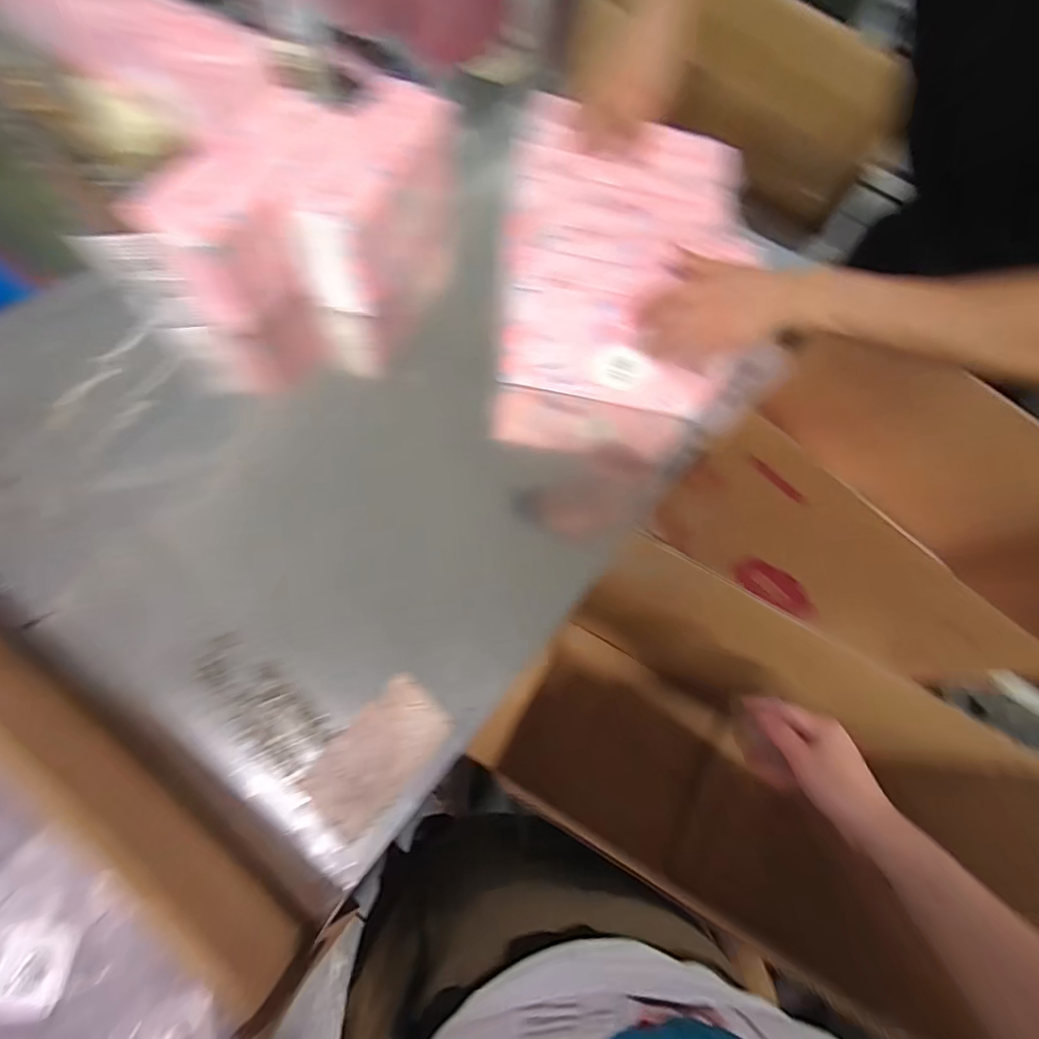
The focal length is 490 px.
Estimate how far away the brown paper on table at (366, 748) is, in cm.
44.1
